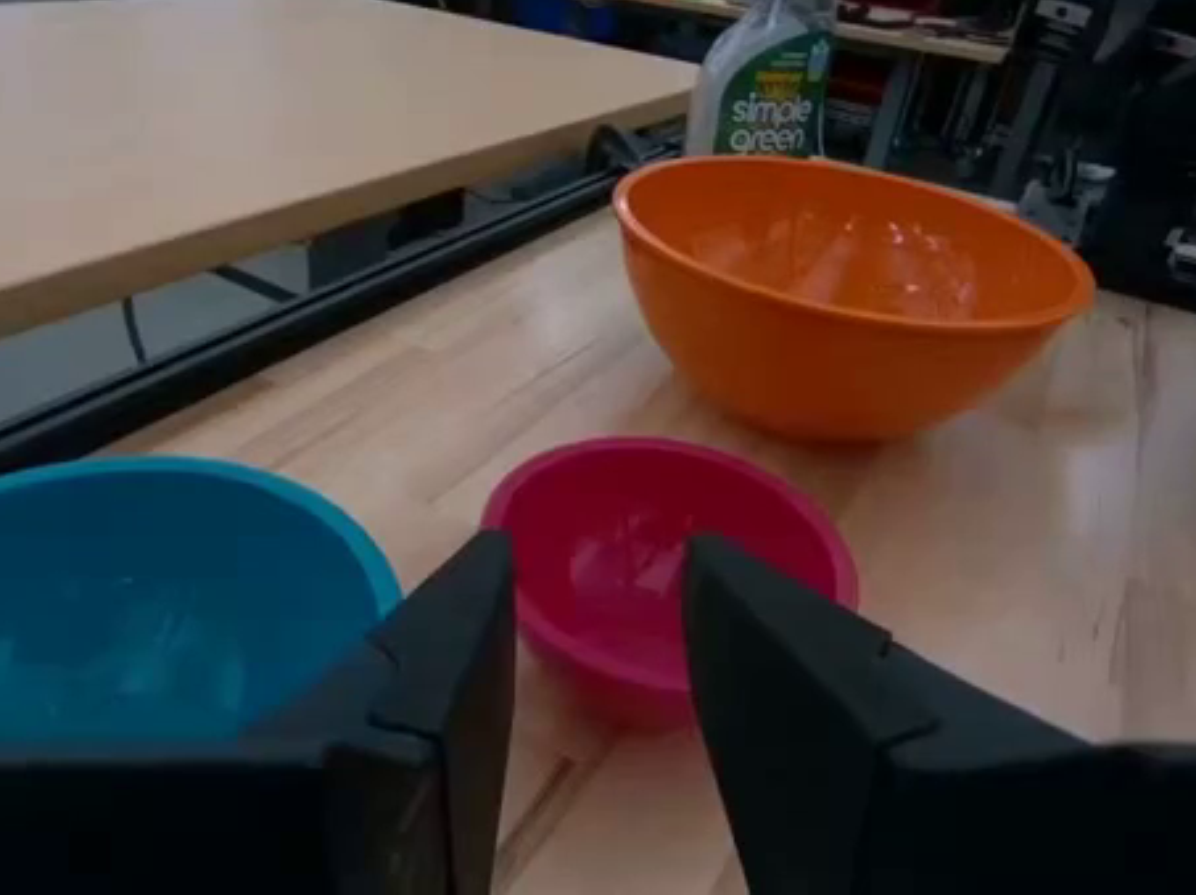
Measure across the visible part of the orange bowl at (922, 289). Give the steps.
Real span ≈ 18.1 cm
Opposite edges: (631, 287), (1069, 317)
Span in pixels = √((1069 - 631)² + (317 - 287)²) = 439 px
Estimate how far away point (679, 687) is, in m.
0.224
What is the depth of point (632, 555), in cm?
31.3
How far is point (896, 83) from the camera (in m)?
2.990
